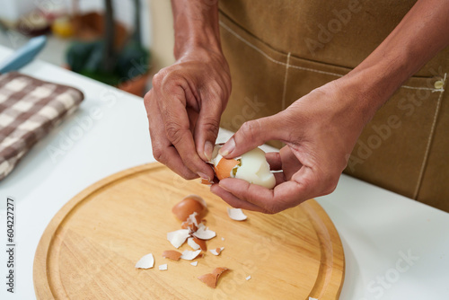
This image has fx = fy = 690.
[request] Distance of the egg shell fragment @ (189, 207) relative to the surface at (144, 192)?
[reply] 5.7 centimetres.
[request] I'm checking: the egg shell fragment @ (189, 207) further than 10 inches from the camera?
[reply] Yes.
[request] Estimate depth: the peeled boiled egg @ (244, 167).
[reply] 58.1 centimetres.
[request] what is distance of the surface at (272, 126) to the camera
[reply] 54.0 centimetres.
